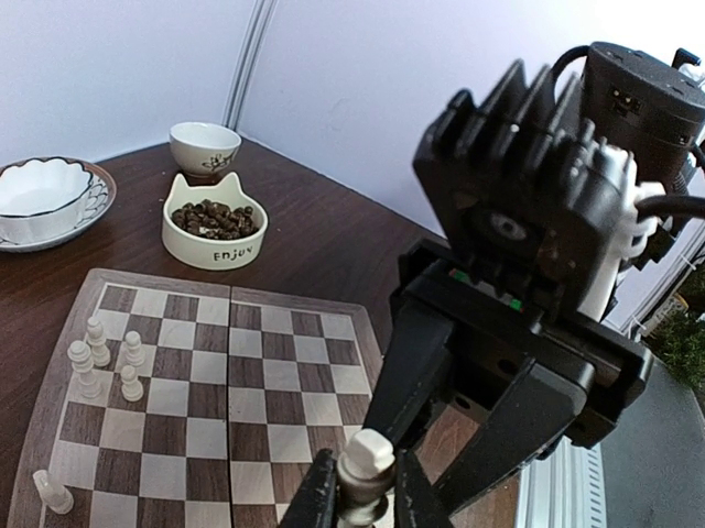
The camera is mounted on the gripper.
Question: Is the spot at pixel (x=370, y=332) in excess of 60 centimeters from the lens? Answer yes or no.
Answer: No.

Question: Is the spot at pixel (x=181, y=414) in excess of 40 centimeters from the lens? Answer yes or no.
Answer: No.

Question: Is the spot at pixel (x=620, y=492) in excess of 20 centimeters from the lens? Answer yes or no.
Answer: Yes.

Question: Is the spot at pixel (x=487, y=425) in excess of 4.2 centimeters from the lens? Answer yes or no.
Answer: Yes.

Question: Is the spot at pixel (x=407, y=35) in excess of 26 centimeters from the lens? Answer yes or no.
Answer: Yes.

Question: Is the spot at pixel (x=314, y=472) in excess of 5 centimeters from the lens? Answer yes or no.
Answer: Yes.

